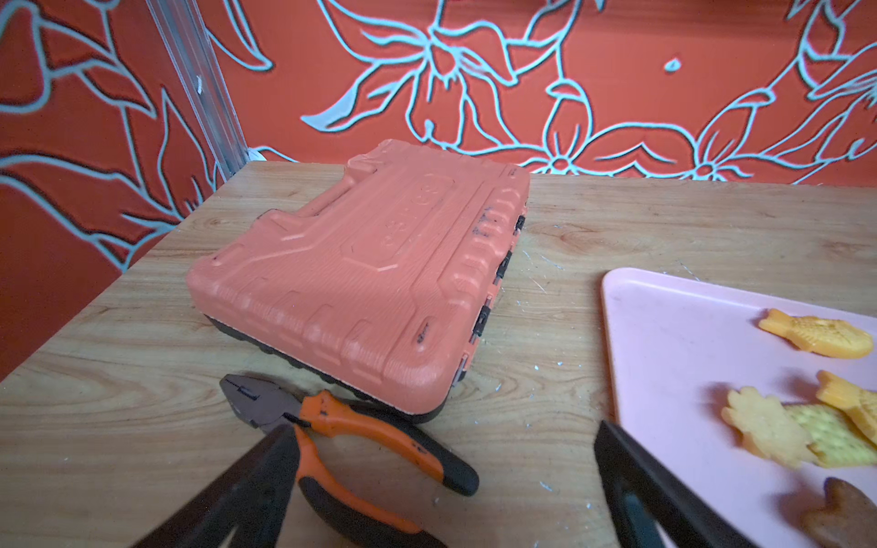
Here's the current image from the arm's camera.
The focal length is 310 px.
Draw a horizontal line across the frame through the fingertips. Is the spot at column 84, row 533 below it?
yes
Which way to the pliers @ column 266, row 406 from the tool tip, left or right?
left
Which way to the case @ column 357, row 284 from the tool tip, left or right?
left
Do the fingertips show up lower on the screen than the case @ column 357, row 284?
yes
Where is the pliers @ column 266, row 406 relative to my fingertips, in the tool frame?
left by 10.5 cm / down by 6.4 cm / forward by 6.5 cm
